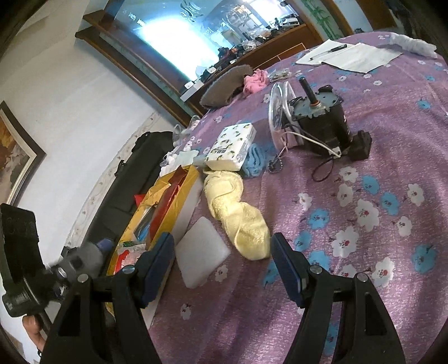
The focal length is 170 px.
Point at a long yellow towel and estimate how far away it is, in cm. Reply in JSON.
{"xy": [246, 229], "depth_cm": 16.9}
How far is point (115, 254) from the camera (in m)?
0.31
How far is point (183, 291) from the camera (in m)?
0.19
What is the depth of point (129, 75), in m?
1.24
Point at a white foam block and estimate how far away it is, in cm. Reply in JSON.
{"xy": [201, 251], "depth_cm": 19.6}
